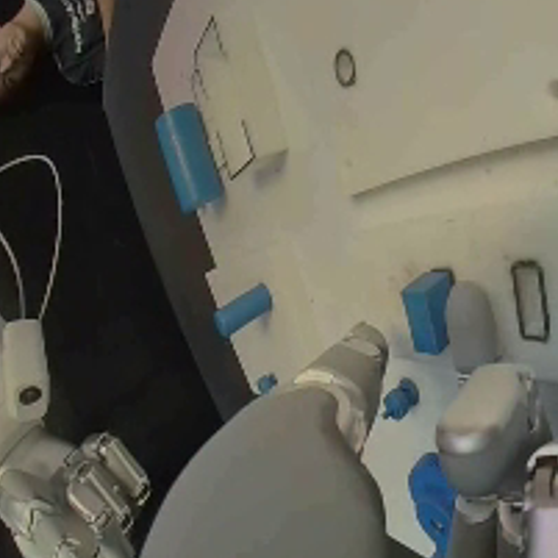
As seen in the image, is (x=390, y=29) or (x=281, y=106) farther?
(x=281, y=106)

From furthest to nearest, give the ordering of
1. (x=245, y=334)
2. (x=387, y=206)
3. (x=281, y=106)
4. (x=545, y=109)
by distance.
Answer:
1. (x=245, y=334)
2. (x=281, y=106)
3. (x=387, y=206)
4. (x=545, y=109)

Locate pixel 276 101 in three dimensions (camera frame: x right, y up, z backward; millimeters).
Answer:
(-6, 78, -210)

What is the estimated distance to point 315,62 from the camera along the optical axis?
166 millimetres

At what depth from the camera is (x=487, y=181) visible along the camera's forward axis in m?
0.12

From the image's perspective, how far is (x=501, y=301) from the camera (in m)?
0.12

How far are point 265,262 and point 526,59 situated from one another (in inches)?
7.85

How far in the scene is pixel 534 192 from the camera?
10.2cm

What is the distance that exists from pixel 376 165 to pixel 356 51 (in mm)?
38

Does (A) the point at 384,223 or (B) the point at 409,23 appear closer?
(B) the point at 409,23

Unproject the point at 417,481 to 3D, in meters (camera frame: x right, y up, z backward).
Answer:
(0.079, -0.096, -0.199)

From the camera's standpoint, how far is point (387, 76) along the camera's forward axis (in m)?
0.13

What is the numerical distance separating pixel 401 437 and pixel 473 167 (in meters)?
0.15

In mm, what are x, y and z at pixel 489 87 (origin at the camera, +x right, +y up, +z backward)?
(58, 50, -100)

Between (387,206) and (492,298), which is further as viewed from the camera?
(387,206)

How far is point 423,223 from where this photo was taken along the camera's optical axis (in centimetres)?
14.2

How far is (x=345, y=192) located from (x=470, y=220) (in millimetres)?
65

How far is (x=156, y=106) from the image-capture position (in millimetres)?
426

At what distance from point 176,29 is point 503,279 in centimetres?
29.6

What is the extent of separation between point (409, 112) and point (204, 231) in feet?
0.91

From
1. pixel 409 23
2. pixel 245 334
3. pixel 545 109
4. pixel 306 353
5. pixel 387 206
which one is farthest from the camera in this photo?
pixel 245 334

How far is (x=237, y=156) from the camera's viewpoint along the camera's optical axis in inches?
8.81

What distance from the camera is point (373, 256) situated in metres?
0.18
